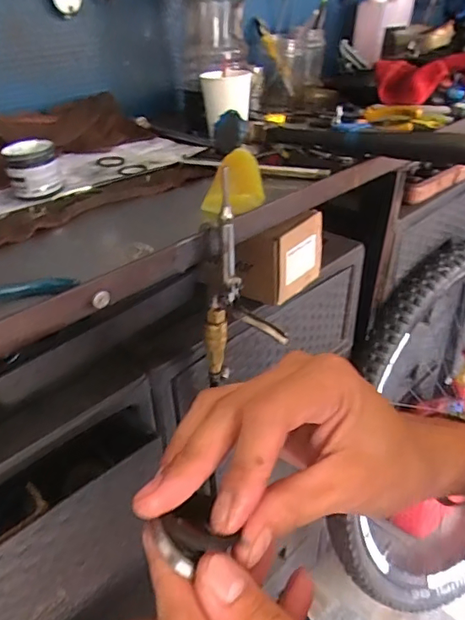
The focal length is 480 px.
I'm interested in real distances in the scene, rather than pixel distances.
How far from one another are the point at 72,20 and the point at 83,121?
150mm

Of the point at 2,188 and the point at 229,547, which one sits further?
the point at 2,188

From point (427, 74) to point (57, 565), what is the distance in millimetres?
819

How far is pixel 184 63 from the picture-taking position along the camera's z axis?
75.0 centimetres

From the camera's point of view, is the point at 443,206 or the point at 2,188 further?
the point at 443,206

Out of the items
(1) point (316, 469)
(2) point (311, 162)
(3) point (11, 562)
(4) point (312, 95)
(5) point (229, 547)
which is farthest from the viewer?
(4) point (312, 95)

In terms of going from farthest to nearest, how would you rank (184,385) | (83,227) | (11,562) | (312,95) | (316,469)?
(312,95) → (184,385) → (83,227) → (11,562) → (316,469)

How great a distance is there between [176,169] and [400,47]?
62.0 cm

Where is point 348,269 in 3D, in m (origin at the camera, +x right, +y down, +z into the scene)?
(0.155, -0.056, 0.656)

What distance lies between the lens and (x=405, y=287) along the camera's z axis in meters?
0.794

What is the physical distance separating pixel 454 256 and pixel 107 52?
25.38 inches

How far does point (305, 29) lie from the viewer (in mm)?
874

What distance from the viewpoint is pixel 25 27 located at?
59.5 centimetres

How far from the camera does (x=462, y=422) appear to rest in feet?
0.999

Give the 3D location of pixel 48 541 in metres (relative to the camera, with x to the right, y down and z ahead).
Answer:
(-0.140, 0.175, 0.367)

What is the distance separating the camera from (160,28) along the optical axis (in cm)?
71.7

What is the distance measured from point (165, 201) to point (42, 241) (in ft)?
0.504

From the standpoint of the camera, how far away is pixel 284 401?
215 mm

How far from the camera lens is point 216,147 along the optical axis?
0.618m

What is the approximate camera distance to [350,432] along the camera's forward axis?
0.762 feet

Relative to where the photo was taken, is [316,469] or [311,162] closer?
[316,469]

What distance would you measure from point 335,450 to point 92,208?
349mm

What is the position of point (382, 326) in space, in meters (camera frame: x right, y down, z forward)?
(0.237, 0.025, 0.781)
